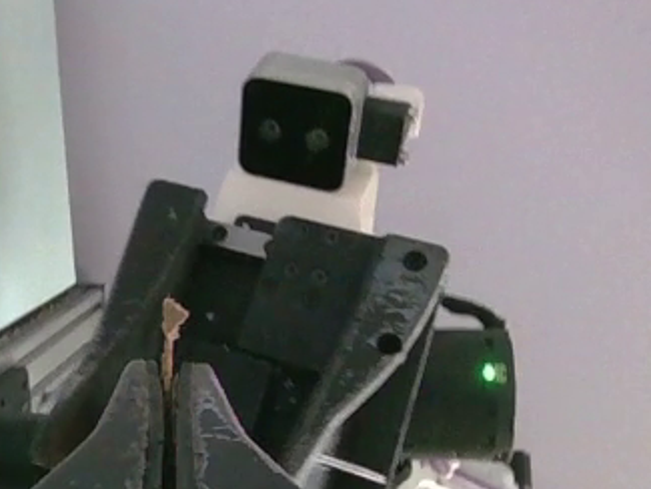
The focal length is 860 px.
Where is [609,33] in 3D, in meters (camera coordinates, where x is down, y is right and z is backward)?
(-0.172, 0.227, -0.757)

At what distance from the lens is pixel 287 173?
0.316 meters

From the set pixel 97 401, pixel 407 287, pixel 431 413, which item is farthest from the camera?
pixel 431 413

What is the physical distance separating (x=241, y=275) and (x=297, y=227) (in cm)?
2.6

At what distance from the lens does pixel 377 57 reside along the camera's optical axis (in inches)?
30.48

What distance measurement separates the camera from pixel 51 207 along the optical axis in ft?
2.372

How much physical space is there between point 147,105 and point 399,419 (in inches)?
22.97

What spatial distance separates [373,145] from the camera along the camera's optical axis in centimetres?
31.4

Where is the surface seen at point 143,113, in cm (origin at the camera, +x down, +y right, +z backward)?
(-12.3, -17.3, -79.8)

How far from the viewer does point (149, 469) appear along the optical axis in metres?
0.093

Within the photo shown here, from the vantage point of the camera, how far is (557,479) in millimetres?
830

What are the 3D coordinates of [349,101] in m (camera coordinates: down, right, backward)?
(-0.048, 0.007, -0.298)

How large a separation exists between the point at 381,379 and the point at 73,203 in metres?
0.626

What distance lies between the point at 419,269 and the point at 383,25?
0.520 meters

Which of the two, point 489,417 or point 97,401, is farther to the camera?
point 489,417

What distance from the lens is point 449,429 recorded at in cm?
35.3

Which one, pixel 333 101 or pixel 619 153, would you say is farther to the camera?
pixel 619 153

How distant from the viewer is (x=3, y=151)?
24.85 inches

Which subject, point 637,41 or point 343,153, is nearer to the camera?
point 343,153

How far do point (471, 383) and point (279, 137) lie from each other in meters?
0.127

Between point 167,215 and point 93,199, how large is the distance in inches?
21.81

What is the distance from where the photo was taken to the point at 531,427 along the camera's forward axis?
0.822 metres

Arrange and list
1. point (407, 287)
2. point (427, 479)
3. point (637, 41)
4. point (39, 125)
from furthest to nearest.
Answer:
point (637, 41), point (39, 125), point (427, 479), point (407, 287)
